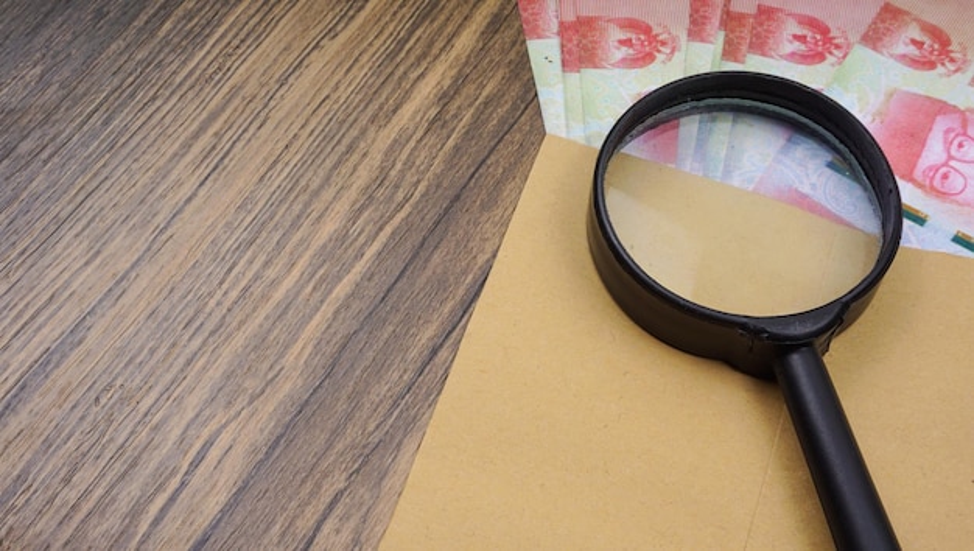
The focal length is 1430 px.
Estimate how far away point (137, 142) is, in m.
0.324
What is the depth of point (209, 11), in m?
0.341
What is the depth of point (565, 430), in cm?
29.3
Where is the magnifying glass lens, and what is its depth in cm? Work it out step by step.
Pixel: (744, 209)
Edge pixels: (607, 171), (878, 246)
Size in pixels = √((878 - 607)² + (246 - 171)²) = 281 px
Actual size ≈ 5.9 cm
Depth = focal length · actual size / size in pixels = 1430 · 5.9 / 281 = 30.0 cm
